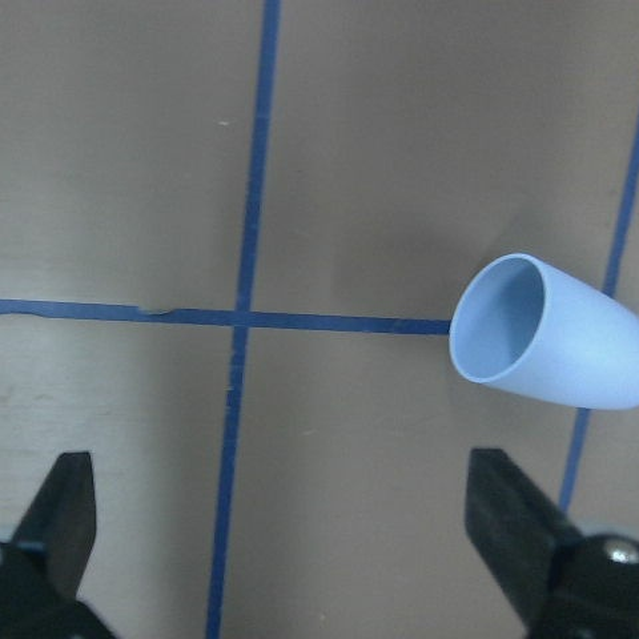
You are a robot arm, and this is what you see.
> I'd like the distance from the camera to the cup.
It's about 335 mm away.
> Does the cup appear on the left or right relative to the tool tip?
Right, judging by the image.
